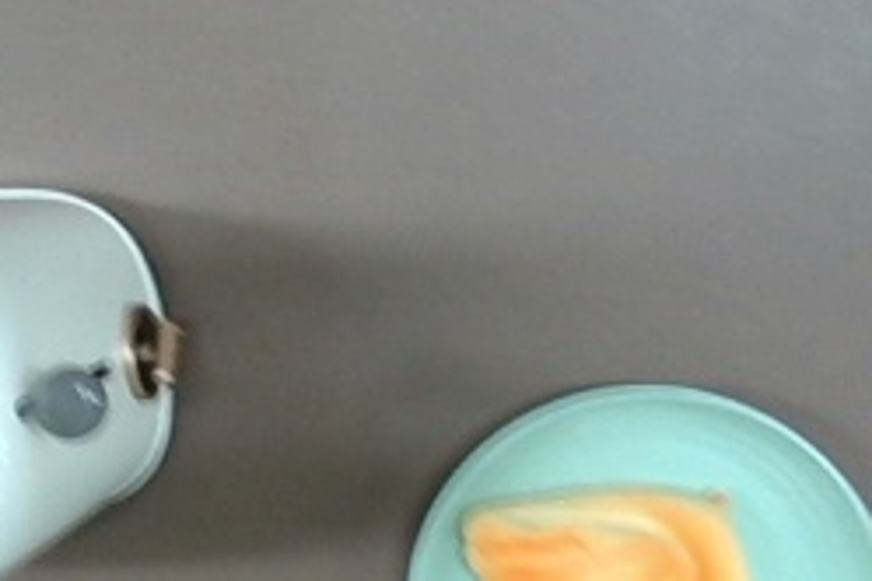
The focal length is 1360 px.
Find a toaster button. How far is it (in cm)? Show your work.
Location: (64, 404)
Edges: (19, 402), (106, 402)
Span in pixels = 106 - 19 = 87 px
Real span ≈ 2.8 cm
Depth = focal length · real span / span in pixels = 1360 · 2.8 / 87 = 43.8 cm
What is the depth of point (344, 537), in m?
0.588
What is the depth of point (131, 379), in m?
0.524
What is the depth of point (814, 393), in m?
0.560
